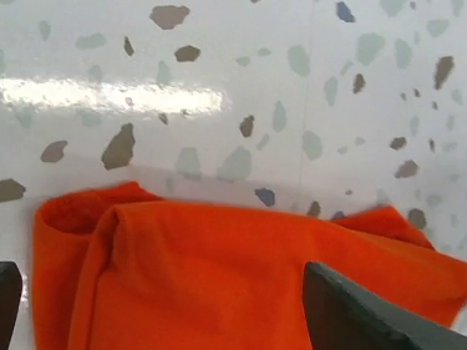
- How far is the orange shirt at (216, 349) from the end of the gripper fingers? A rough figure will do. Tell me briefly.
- The gap between the jaw tips and the orange shirt at (216, 349) is about 13 centimetres.
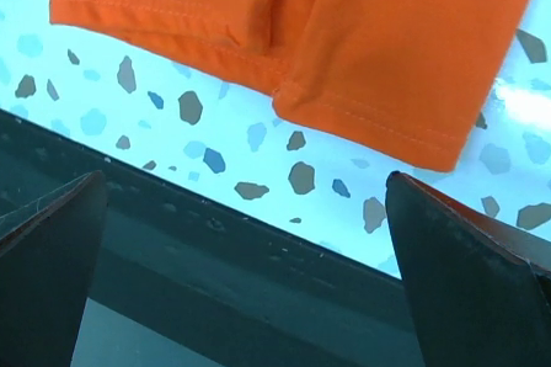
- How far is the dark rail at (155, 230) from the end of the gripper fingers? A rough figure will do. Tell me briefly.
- The gap between the jaw tips and the dark rail at (155, 230) is about 16 centimetres.
